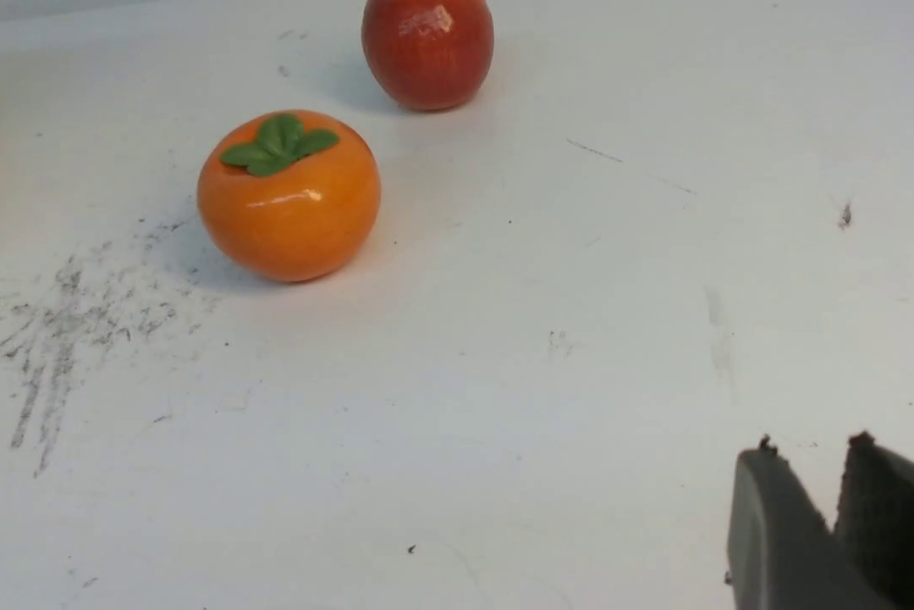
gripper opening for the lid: no lid visible
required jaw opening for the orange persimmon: 0.081 m
